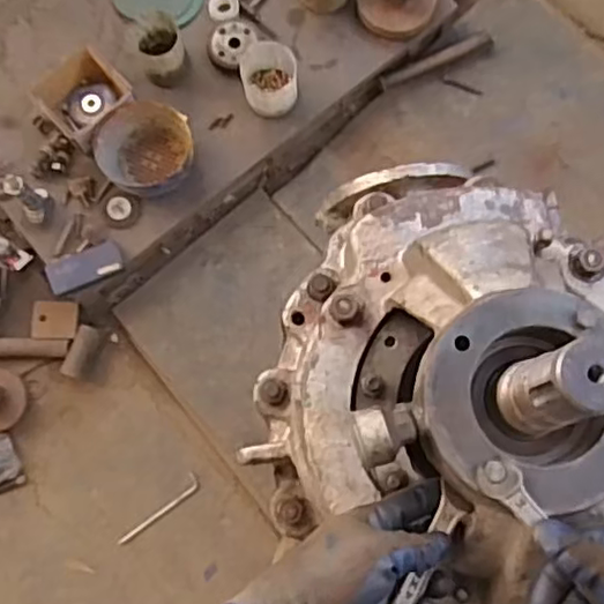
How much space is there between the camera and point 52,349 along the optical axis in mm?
1392

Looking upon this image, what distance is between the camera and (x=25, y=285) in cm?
145.7

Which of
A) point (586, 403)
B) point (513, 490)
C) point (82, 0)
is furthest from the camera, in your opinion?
point (82, 0)

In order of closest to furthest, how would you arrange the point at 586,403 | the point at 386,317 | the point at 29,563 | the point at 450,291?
the point at 586,403 < the point at 450,291 < the point at 386,317 < the point at 29,563

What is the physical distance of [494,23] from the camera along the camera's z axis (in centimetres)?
153.4

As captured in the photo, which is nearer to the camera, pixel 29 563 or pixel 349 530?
pixel 349 530

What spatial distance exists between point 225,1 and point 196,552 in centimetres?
106.8

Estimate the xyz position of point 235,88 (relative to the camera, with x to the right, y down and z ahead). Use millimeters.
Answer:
(-129, -414, 1411)

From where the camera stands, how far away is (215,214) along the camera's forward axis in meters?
1.468

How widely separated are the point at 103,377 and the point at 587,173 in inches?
40.98

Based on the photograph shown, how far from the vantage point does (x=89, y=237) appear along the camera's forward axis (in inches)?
53.95

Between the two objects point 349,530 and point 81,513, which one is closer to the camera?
point 349,530

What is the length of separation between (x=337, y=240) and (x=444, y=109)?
2.735ft

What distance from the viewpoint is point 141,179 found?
140.1cm

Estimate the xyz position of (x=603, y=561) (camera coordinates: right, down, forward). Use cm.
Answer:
(18.2, 15.7, 42.8)

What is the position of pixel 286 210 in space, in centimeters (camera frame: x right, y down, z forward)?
(-2.9, -18.3, 145.5)

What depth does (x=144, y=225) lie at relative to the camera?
136.1 cm

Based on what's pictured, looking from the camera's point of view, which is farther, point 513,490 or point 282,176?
point 282,176

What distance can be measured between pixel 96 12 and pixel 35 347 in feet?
2.223

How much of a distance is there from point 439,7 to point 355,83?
0.721ft

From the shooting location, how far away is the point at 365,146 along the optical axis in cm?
152.3

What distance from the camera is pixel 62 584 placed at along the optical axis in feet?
4.364

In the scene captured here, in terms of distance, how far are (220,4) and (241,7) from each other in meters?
0.045
